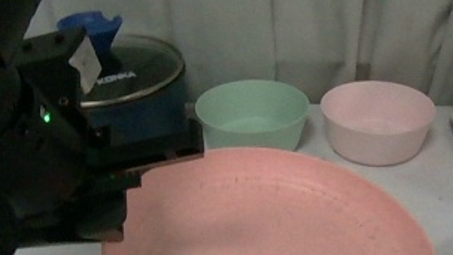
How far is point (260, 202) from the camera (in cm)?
50.7
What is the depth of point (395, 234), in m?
0.47
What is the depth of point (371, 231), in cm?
48.3
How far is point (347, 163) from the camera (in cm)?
60.8
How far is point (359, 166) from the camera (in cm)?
60.2
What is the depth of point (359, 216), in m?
0.49
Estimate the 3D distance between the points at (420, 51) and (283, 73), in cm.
15.5
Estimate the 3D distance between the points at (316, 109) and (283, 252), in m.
0.20
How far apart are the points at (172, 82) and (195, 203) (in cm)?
14.0
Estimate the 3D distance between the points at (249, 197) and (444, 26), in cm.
30.2
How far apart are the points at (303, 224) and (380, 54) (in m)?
0.25
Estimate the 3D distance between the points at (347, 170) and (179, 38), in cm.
23.1
